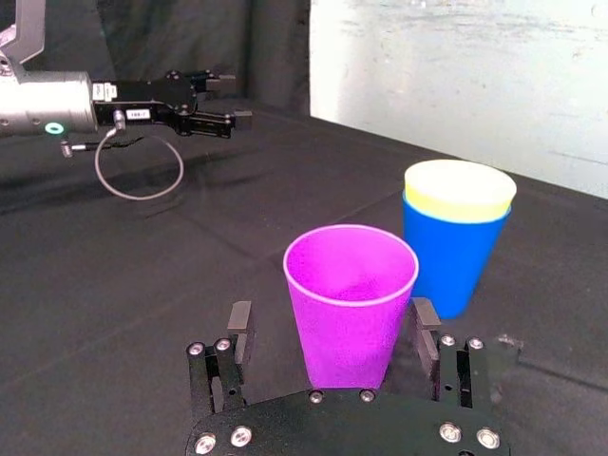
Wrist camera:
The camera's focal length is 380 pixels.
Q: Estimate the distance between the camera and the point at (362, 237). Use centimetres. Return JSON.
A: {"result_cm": 20.2}
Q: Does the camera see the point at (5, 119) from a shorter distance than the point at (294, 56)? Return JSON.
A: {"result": true}
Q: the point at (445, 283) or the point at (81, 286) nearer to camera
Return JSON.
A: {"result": "point at (445, 283)"}
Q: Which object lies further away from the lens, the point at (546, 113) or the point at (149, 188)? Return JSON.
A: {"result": "point at (546, 113)"}
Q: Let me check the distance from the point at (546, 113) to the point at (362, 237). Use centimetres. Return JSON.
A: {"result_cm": 61.9}
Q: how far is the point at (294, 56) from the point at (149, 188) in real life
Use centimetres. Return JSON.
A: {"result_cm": 60.8}
